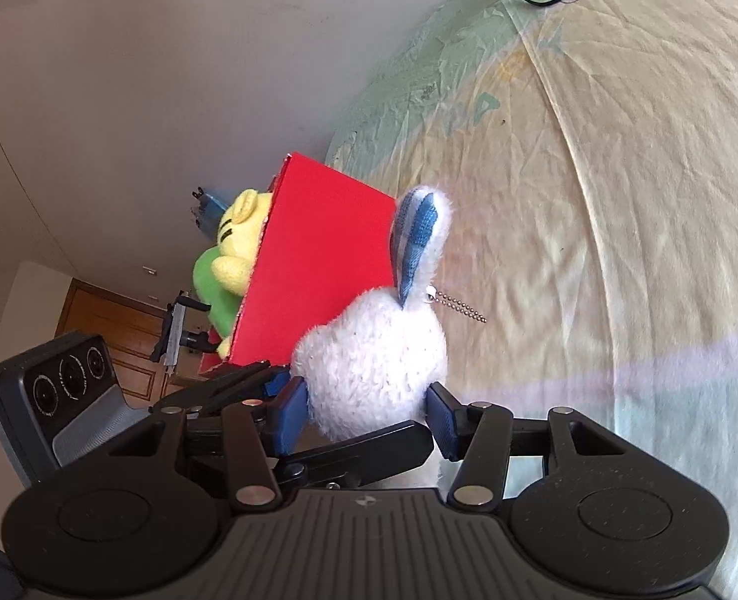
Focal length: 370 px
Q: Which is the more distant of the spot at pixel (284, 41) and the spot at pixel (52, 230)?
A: The spot at pixel (52, 230).
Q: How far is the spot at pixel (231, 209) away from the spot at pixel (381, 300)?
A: About 8.4in.
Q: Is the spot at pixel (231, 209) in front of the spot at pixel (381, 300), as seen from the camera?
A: Nope.
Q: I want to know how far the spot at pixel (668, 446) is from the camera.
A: About 4.1in.
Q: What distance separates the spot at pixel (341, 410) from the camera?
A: About 5.1in.
